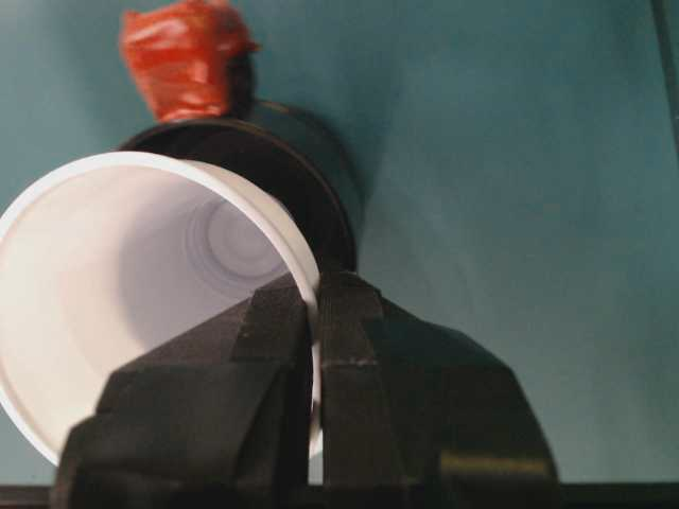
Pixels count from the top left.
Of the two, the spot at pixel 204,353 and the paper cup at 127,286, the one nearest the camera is the spot at pixel 204,353.
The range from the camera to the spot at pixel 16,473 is 10.8 inches.
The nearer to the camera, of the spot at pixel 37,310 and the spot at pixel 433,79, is the spot at pixel 37,310.
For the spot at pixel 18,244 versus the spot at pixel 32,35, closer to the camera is the spot at pixel 18,244.
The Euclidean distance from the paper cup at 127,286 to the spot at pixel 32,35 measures 4.4 inches.
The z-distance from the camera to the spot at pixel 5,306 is 5.1 inches.
